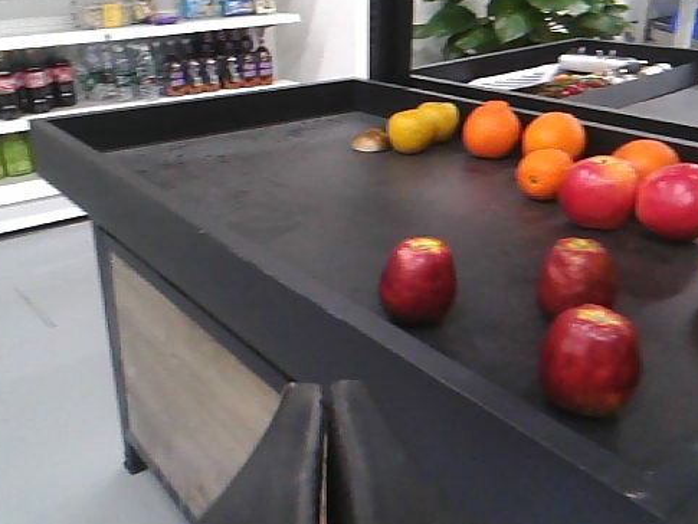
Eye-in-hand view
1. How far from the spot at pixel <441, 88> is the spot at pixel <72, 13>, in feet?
~7 feet
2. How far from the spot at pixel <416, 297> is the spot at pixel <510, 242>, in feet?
~1 foot
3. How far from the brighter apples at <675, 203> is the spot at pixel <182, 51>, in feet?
~9 feet
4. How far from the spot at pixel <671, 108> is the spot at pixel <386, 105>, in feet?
~2 feet
